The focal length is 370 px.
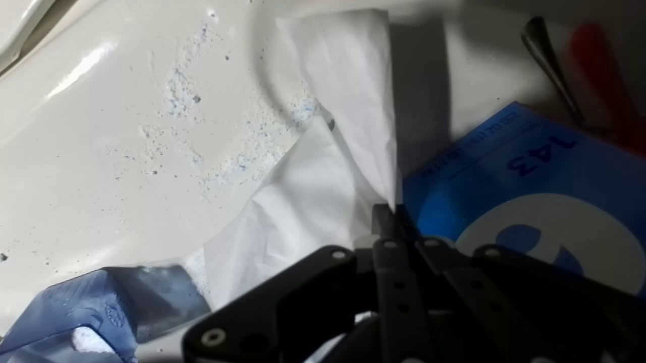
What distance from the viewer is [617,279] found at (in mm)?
176

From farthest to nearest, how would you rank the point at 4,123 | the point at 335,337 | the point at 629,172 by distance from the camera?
the point at 4,123 > the point at 629,172 > the point at 335,337

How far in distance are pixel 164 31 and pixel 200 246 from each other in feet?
0.516

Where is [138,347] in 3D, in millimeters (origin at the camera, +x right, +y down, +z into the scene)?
(-140, 123, 279)

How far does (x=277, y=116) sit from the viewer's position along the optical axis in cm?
25.5

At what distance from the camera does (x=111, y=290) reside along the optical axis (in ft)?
0.892

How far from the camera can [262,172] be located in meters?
0.272

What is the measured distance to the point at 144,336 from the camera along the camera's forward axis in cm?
29.2

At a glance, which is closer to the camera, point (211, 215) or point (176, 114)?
point (176, 114)

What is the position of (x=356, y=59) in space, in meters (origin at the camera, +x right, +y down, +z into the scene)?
(0.014, -0.056, 0.166)

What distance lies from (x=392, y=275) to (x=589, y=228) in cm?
14.9

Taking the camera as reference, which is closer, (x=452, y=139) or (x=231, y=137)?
(x=231, y=137)

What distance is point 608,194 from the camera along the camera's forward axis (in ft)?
0.643

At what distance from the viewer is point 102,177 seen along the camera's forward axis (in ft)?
0.821

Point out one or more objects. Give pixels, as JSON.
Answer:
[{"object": "paper towel", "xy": [323, 181]}]

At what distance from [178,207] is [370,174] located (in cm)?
16.7

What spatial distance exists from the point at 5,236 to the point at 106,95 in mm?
127

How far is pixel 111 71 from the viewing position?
222 millimetres
